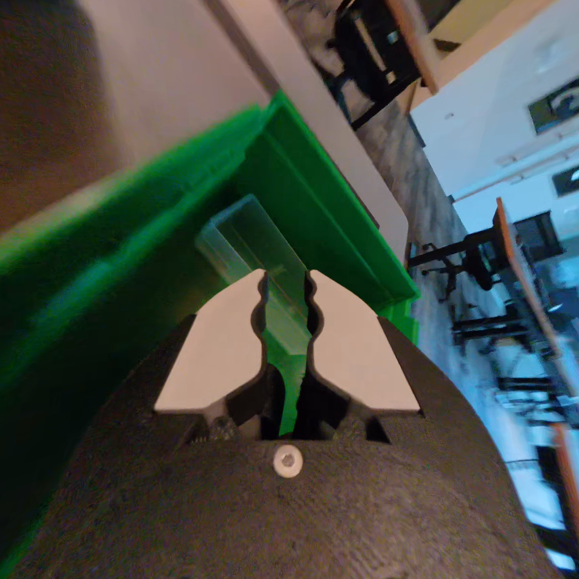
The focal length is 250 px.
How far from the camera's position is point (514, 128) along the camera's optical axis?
3.38 m

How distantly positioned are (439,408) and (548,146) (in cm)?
518.5

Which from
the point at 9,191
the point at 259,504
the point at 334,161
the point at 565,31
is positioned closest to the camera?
the point at 259,504

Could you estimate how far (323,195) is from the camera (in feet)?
0.69

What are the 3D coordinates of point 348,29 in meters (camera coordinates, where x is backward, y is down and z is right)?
(-1.382, -1.439, 0.330)

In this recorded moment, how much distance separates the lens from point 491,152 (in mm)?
3653

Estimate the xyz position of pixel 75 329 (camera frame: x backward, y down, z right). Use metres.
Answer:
(-0.145, 0.023, -0.125)

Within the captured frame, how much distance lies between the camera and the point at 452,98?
3.40 meters

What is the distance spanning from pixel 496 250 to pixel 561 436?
4.561 feet

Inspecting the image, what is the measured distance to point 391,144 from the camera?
2.96 meters

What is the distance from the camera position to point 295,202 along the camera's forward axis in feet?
0.73

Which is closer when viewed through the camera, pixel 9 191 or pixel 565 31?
pixel 9 191

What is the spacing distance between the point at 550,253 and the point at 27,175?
134.63 inches

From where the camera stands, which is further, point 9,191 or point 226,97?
point 226,97

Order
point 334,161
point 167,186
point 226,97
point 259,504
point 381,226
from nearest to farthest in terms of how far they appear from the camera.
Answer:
point 259,504
point 167,186
point 226,97
point 334,161
point 381,226

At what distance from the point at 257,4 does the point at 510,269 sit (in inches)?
82.97

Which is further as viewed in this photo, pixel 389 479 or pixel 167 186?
pixel 167 186

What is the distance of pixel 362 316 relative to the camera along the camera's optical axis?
0.311ft

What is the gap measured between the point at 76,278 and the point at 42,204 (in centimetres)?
8.7

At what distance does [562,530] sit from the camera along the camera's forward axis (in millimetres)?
876

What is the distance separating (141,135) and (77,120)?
4.2 centimetres

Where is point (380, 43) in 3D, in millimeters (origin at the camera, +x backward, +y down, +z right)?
(-1201, -1185, 438)

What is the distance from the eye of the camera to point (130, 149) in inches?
7.73
